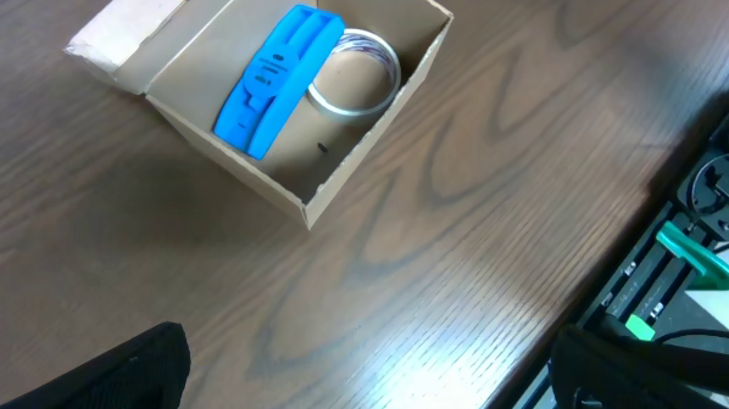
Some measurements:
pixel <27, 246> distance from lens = 33.5 centimeters
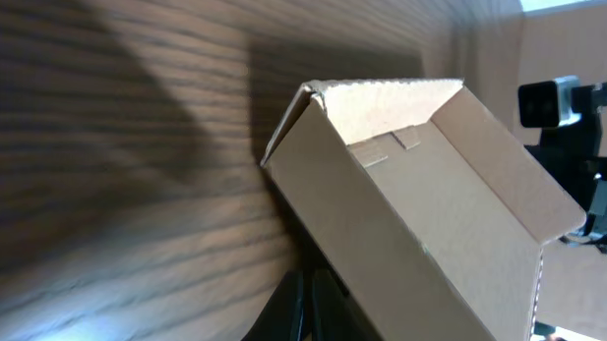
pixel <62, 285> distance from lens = 8.7 centimeters
